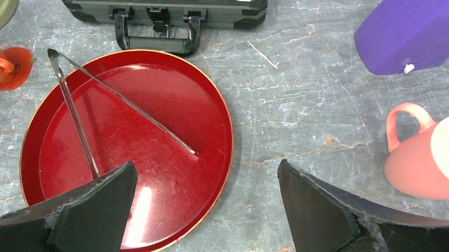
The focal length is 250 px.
[INFO] lateral move to align with the dark-red tray near (196,115): 0.018m to the left
[INFO] end effector lateral offset to the pink cup near (424,167): 0.219m to the right
[INFO] depth of the pink cup near (424,167): 0.254m
[INFO] gripper advance to level with the dark-red tray near (196,115): 0.184m
